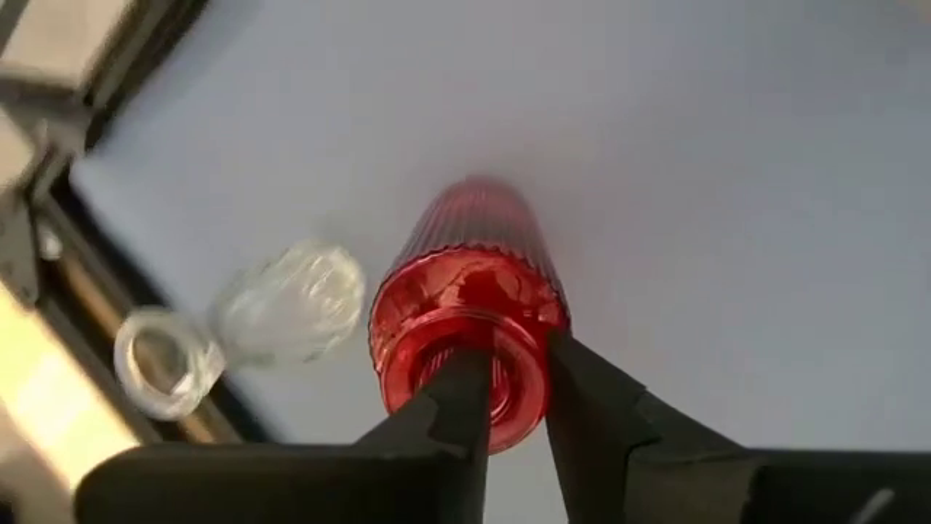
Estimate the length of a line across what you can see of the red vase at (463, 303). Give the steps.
Real size ≈ 3.9 cm
Opposite edges: (388, 273), (546, 337)
Size in pixels = sqrt((546 - 388)^2 + (337 - 273)^2) = 170 px
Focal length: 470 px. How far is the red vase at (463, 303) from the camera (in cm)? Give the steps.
Distance = focal length * real size / size in pixels = 470 * 3.9 / 170 = 10.8 cm
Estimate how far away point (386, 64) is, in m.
0.228
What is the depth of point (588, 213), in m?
0.216
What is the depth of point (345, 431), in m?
0.276
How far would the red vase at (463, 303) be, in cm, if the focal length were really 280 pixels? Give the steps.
Distance = focal length * real size / size in pixels = 280 * 3.9 / 170 = 6.4 cm
